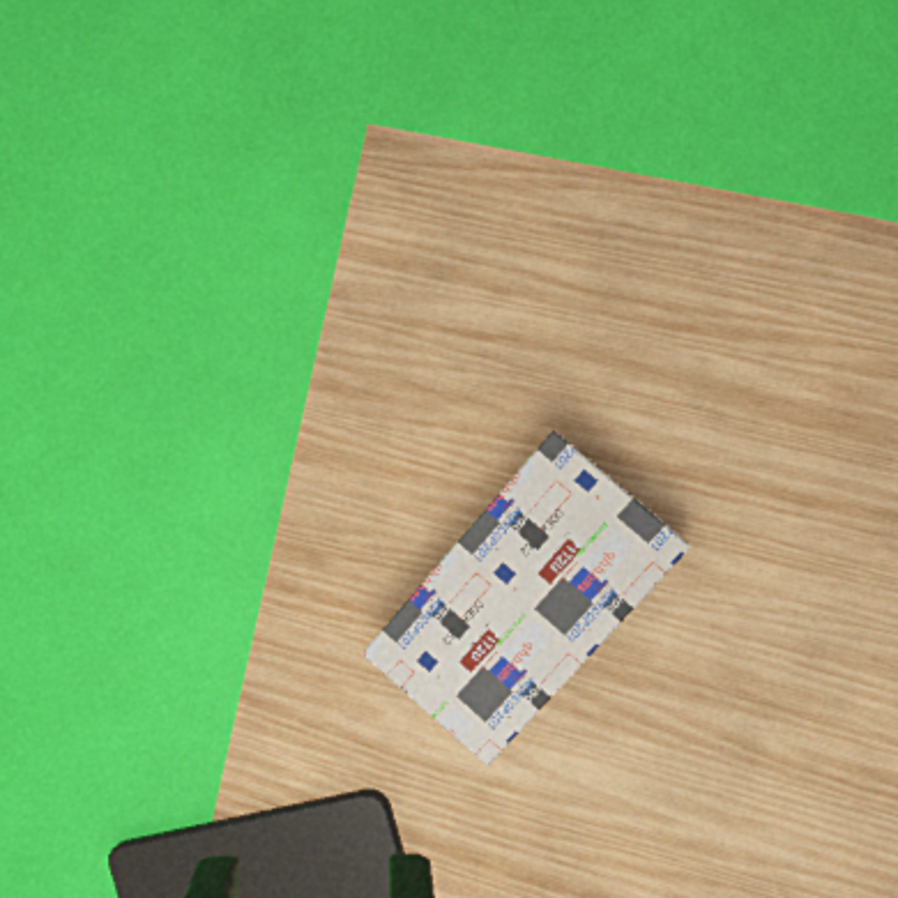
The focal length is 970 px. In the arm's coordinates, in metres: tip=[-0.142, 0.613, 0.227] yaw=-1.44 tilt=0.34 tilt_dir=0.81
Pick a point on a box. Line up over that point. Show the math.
Box: at (526, 597)
Spot straight below the gripper: (521, 578)
Gap right in the picture ≈ 0.002 m
Gap up in the picture ≈ -0.008 m
Picture right, in the arm's axes = (cos(yaw), sin(yaw)) = (cos(-1.44), sin(-1.44)) = (0.130, -0.991)
Picture up, in the arm's axes = (-sin(yaw), cos(yaw)) = (0.991, 0.130)
Move = gap right × picture right + gap up × picture up = 0.002 × (0.130, -0.991) + (-0.008) × (0.991, 0.130) = (-0.008, -0.003) m
Target = tip + move = (-0.142, 0.613) + (-0.008, -0.003) = (-0.150, 0.610) m
Distance to move = √((-0.008)² + (-0.003)²) = 0.009 m
Lined up already (within 0.02 m)? 0.009 < 0.02, so yes
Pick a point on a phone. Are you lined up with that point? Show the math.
Phone: at (284, 885)
Spot straight below the gripper: (521, 578)
Gap right in the picture ≈ -0.117 m
Gap up in the picture ≈ -0.156 m
Picture right, in the arm's axes = (cos(yaw), sin(yaw)) = (cos(-1.44), sin(-1.44)) = (0.130, -0.991)
Picture up, in the arm's axes = (-sin(yaw), cos(yaw)) = (0.991, 0.130)
Move = gap right × picture right + gap up × picture up = -0.117 × (0.130, -0.991) + (-0.156) × (0.991, 0.130) = (-0.170, 0.096) m
Target = tip + move = (-0.142, 0.613) + (-0.170, 0.096) = (-0.312, 0.709) m
Distance to move = √((-0.170)² + 0.096²) = 0.195 m
Lined up (within 0.02 m)? 0.195 ≥ 0.02, so no
